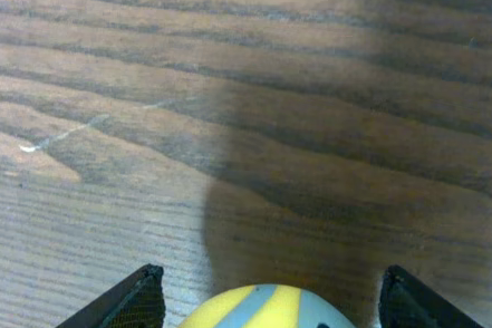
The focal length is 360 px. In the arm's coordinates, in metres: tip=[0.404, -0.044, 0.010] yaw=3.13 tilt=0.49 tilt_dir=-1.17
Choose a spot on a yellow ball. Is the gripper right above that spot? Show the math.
Yellow ball: at (267, 320)
Spot straight below the gripper: (262, 286)
Gap right in the picture: about 0.005 m
Gap up in the picture: about -0.001 m
Picture right, in the arm's axes = (cos(yaw), sin(yaw)) = (cos(3.13), sin(3.13)) = (-1.000, 0.012)
Picture up, in the arm's axes = (-sin(yaw), cos(yaw)) = (-0.012, -1.000)
Move = gap right * picture right + gap up * picture up = 0.005 * (-1.000, 0.012) + (-0.001) * (-0.012, -1.000) = (-0.005, 0.001) m
New position = tip + move = (0.404, -0.044) + (-0.005, 0.001) = (0.399, -0.043) m
Distance to move = sqrt((-0.005)^2 + 0.001^2) = 0.005 m
Lined up (within 0.02 m)? 0.005 < 0.02, so yes
